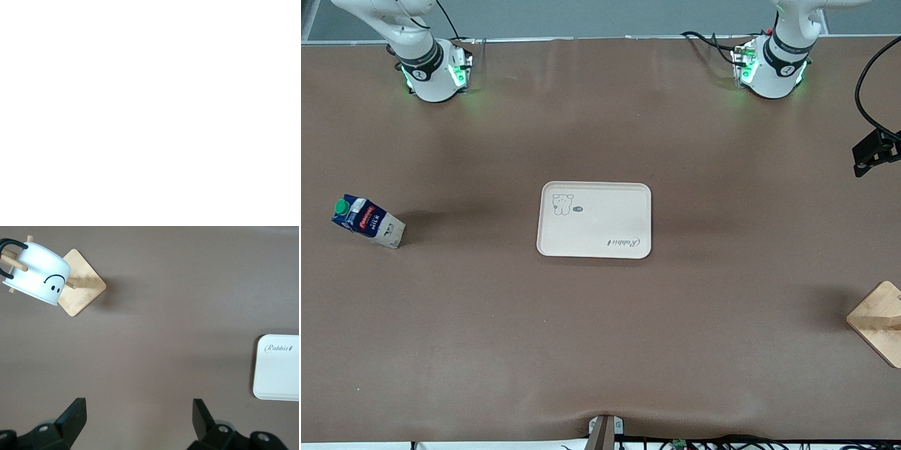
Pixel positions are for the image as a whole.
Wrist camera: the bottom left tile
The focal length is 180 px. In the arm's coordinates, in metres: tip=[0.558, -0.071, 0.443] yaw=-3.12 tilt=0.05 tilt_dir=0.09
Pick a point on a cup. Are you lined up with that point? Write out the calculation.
Cup: at (37, 273)
Where the gripper would land: (154, 346)
Error right in the image ≈ -0.193 m
Error up in the image ≈ 0.168 m
Image right, in the arm's axes = (cos(yaw), sin(yaw)) = (cos(-3.12), sin(-3.12)) = (-1.000, -0.022)
Image up, in the arm's axes = (-sin(yaw), cos(yaw)) = (0.022, -1.000)
Move = error right × image right + error up × image up = -0.193 × (-1.000, -0.022) + 0.168 × (0.022, -1.000) = (0.197, -0.164) m
Target = tip + move = (0.558, -0.071) + (0.197, -0.164) = (0.755, -0.235) m
Distance to move = √(0.197² + (-0.164)²) = 0.256 m
Lined up (within 0.02 m)? 0.256 ≥ 0.02, so no
